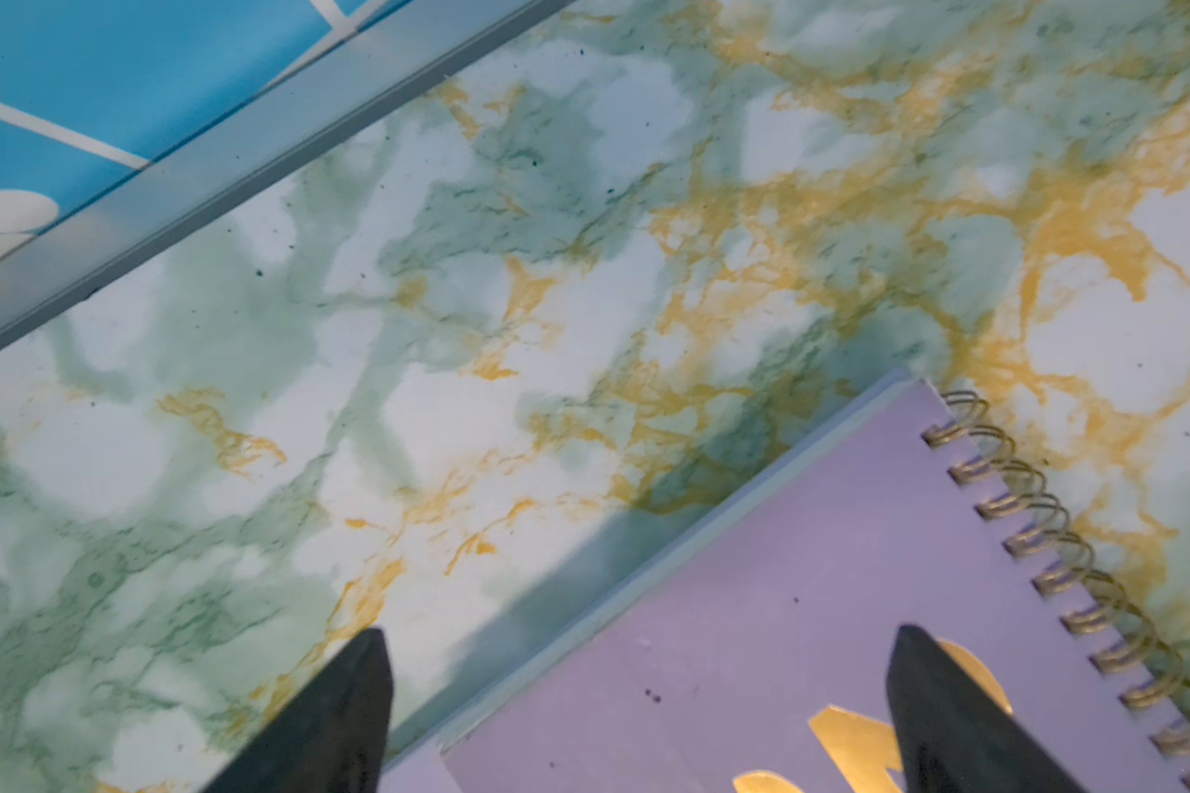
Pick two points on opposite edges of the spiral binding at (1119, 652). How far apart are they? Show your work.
Real size ~ 1.5 cm
Edges: (1098, 669), (1154, 626)
Size in pixels = sqrt((1154 - 1098)**2 + (669 - 626)**2) = 71 px
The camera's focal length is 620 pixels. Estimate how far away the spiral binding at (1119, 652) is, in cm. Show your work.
Depth = focal length * real size / size in pixels = 620 * 1.5 / 71 = 13.1 cm
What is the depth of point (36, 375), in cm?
18.4
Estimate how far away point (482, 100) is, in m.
0.168
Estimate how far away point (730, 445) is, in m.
0.152
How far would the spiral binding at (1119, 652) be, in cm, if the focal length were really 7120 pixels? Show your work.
Depth = focal length * real size / size in pixels = 7120 * 1.5 / 71 = 150.4 cm
